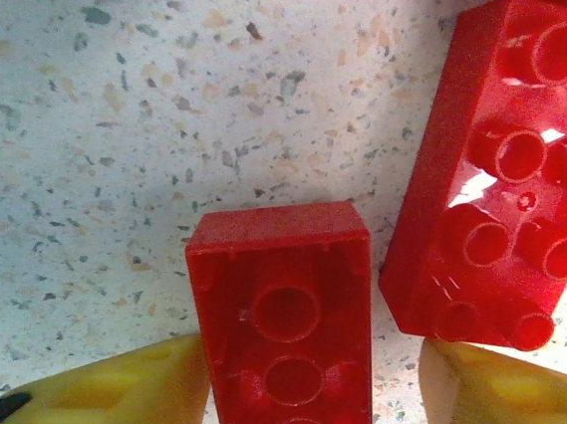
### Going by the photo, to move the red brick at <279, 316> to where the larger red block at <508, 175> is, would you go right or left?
Right

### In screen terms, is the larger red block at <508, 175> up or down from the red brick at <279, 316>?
Up

